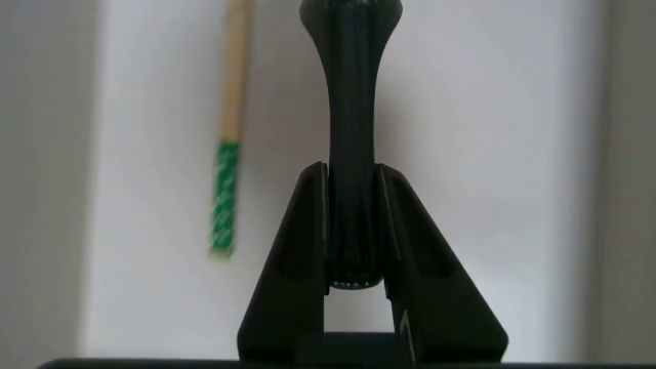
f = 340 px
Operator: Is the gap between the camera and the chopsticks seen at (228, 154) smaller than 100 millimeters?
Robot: No.
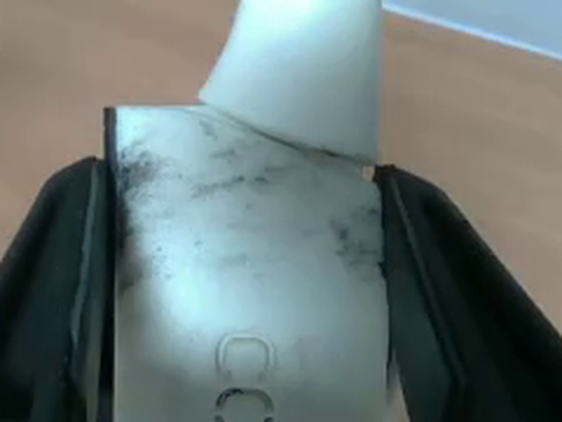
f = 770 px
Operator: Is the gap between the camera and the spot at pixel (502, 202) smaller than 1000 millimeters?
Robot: Yes.
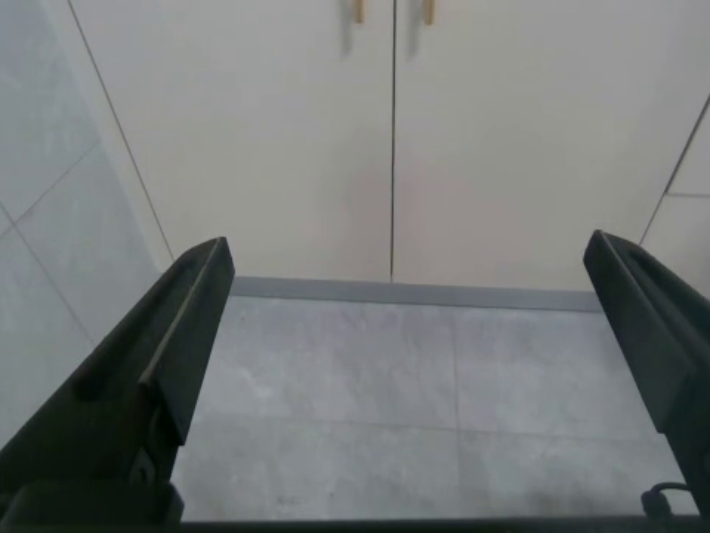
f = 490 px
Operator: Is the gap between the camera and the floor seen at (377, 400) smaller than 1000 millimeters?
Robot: Yes.
